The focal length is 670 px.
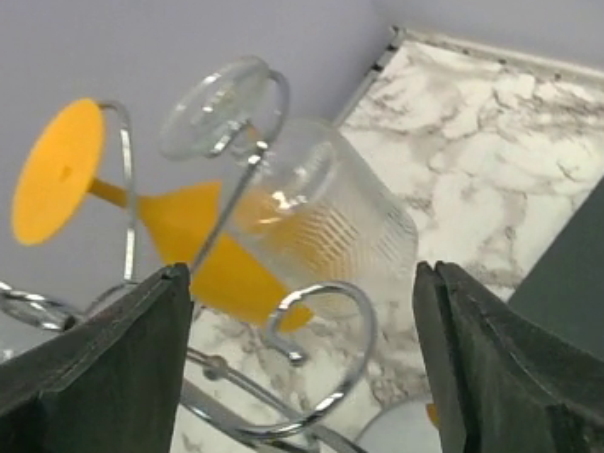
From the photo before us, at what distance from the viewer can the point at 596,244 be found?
18.34 inches

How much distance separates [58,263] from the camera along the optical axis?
66.6 centimetres

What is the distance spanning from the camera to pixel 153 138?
0.68 metres

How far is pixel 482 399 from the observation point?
0.315ft

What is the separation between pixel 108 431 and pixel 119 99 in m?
0.58

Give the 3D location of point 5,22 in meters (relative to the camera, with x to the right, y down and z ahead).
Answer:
(-0.246, -0.170, 0.556)

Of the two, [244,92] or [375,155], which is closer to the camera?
[244,92]

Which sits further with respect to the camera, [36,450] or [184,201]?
[184,201]

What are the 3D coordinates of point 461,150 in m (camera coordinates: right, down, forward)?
(0.154, -0.073, 0.631)

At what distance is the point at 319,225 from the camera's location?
0.958 feet

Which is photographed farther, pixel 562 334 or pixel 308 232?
pixel 562 334

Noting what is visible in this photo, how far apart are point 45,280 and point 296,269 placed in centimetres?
43.1

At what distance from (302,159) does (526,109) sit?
401mm

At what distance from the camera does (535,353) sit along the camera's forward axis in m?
0.09

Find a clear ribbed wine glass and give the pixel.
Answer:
(305,194)

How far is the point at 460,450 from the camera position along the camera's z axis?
4.45 inches

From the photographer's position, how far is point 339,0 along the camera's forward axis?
0.75m

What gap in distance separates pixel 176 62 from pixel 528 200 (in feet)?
1.18
